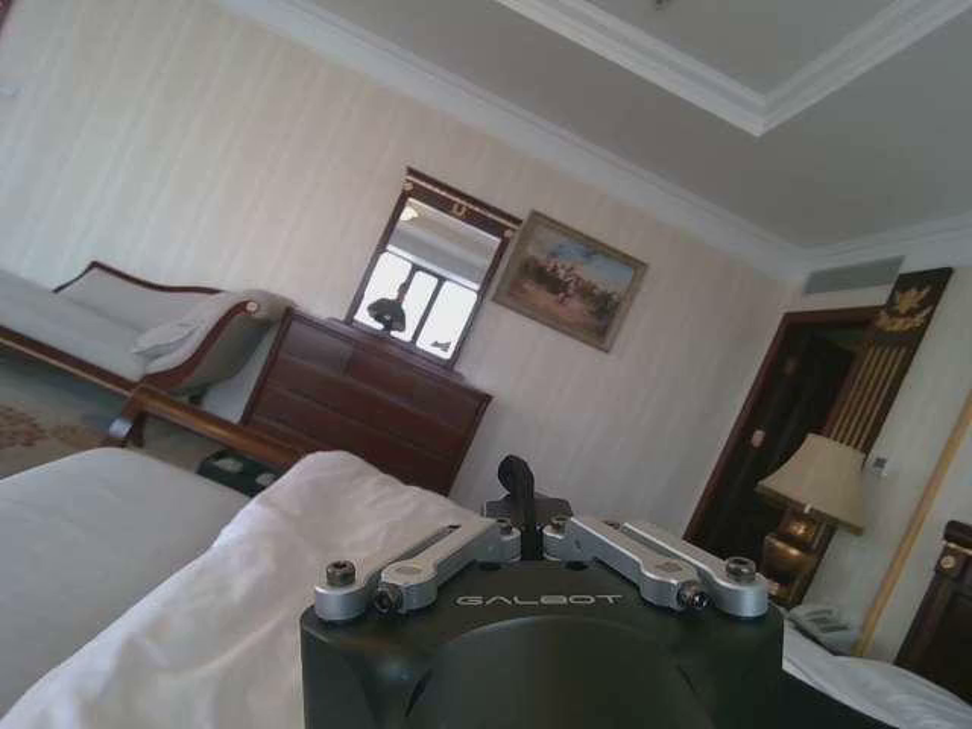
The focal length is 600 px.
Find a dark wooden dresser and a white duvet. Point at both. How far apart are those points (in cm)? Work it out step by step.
Dark wooden dresser: at (336, 388), depth ≈ 312.0 cm
White duvet: at (204, 653), depth ≈ 61.0 cm
Difference across the image ≈ 54.2 cm
Depth difference = 312.0 - 61.0 = 251.0 cm
Distance = √(difference across the image² + depth difference²) = √(54.2² + 251.0²) = 256.8 cm
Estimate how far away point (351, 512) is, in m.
1.292
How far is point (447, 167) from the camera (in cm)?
359.9
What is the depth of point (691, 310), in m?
3.811
